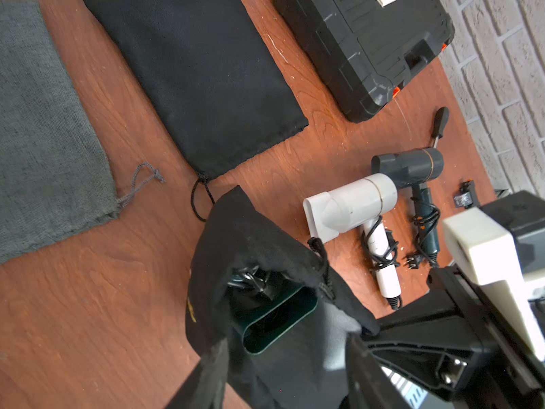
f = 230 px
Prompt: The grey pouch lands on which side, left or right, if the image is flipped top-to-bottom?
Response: left

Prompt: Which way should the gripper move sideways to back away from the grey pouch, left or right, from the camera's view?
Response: right

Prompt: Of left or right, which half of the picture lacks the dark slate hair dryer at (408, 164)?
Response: left

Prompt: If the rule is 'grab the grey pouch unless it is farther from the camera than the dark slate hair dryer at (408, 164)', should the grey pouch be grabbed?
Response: yes

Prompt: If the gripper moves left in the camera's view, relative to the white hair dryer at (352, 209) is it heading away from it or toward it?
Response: away from it

